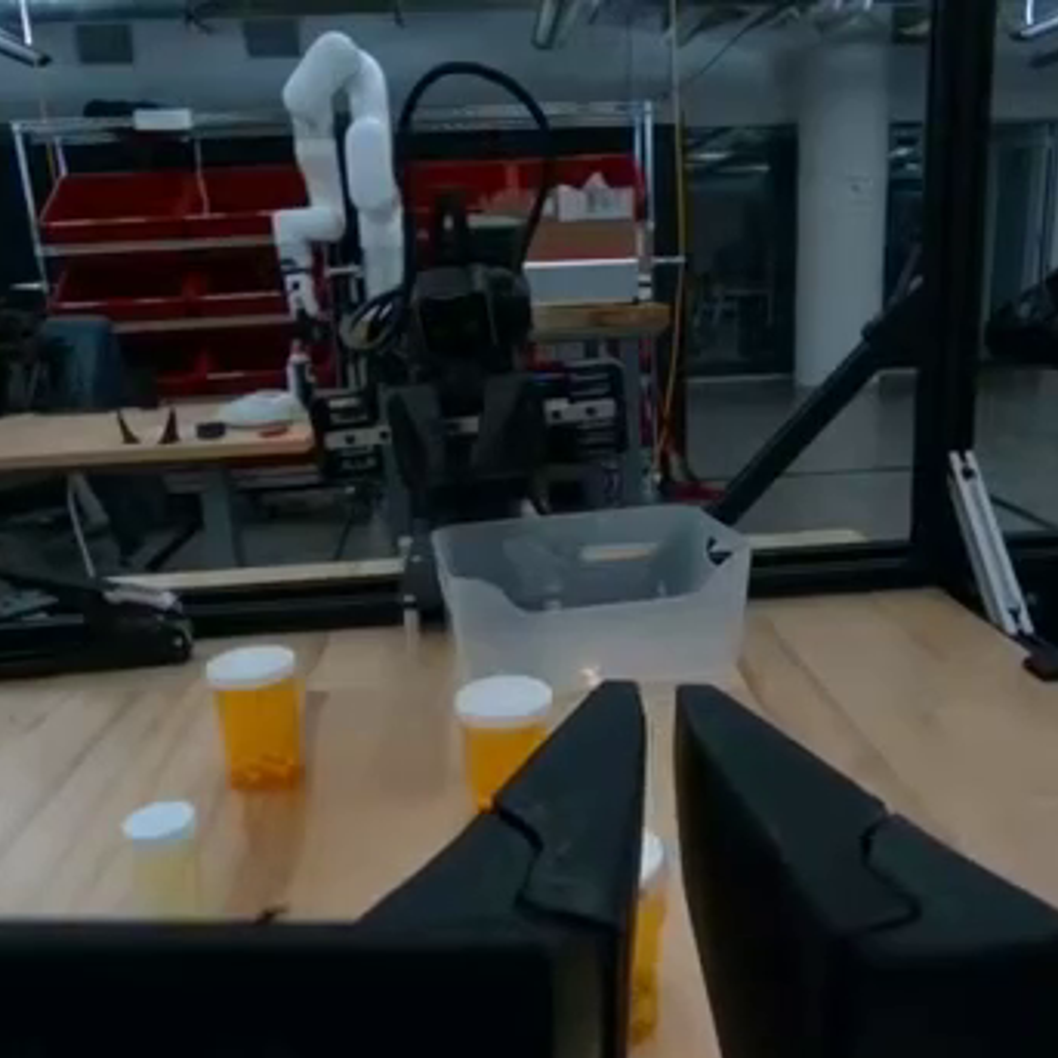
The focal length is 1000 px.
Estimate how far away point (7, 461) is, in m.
2.077
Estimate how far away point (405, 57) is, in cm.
478.7
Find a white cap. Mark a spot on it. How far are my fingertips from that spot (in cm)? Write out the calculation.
Where the fingertips would meet: pixel (675, 741), depth ≈ 11.0 cm
White cap: pixel (504, 698), depth ≈ 46.3 cm
Ahead = object depth - fingertip depth = 46.3 - 11.0 = 35.3 cm
Right of the fingertips ≈ -4.6 cm
Down from the fingertips ≈ 4.2 cm
Straight-line distance = √(ahead² + right² + down²) = √(35.3² + (-4.6)² + 4.2²) = 35.8 cm
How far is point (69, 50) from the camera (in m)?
4.653
